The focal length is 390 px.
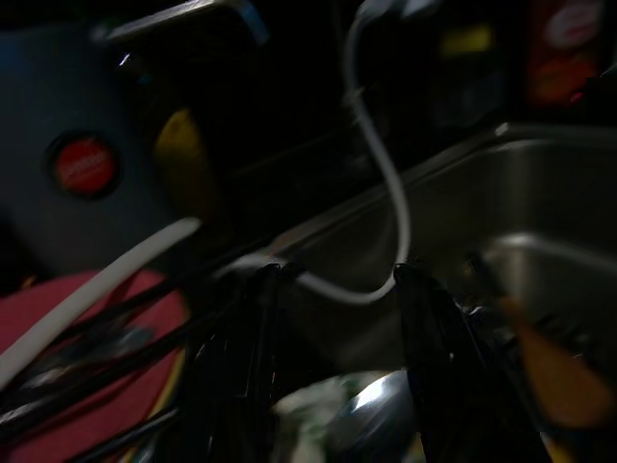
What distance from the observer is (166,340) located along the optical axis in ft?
0.62

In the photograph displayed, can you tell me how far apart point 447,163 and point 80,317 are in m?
0.53

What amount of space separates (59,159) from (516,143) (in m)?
0.63

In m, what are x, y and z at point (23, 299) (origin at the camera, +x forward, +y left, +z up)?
(0.280, 0.208, -0.047)

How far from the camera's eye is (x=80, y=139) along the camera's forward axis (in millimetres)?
260

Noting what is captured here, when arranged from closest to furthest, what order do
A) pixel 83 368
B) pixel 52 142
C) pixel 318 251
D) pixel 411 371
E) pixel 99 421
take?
pixel 411 371 → pixel 99 421 → pixel 83 368 → pixel 52 142 → pixel 318 251

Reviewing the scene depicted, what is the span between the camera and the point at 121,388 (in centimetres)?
17.9

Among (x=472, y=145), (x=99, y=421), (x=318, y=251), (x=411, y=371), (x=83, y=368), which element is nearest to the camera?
(x=411, y=371)

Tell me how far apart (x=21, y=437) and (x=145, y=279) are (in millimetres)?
113

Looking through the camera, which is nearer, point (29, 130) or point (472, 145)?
point (29, 130)

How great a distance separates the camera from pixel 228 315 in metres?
0.08

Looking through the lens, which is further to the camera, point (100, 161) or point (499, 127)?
point (499, 127)

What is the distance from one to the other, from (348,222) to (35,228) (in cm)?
35.4

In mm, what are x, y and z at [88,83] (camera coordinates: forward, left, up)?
(251, 144, 100)

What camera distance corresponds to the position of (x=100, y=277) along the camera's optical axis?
0.25m

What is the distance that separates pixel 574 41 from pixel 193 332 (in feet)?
2.30

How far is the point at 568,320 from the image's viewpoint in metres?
0.55

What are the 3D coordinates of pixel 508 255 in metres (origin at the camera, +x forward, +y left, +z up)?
(0.662, -0.347, -0.034)

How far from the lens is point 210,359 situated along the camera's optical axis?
7.4 cm

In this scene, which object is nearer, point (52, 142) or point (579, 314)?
point (52, 142)

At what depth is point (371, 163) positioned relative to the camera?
57.0cm

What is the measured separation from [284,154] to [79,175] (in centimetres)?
32.7

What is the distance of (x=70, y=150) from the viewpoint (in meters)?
0.26
